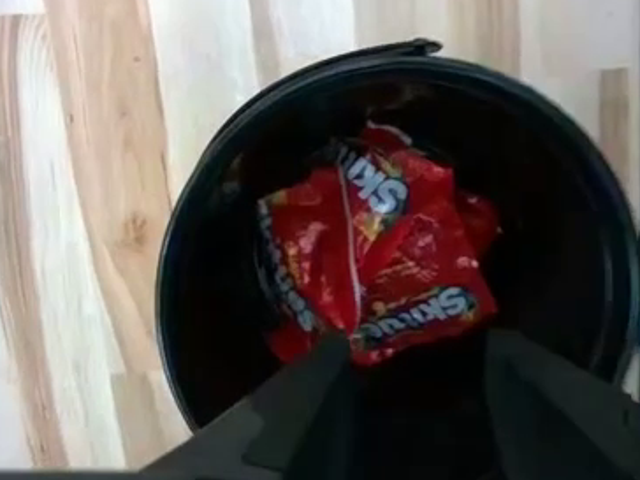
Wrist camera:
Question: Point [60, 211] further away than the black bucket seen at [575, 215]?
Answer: yes

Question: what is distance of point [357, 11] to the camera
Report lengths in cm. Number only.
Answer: 26.0

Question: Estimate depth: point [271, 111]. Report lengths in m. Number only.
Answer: 0.154

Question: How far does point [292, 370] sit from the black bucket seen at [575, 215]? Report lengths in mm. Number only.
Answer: 132

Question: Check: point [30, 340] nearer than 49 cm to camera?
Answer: yes

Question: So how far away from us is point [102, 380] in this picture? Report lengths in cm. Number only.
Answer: 28.4

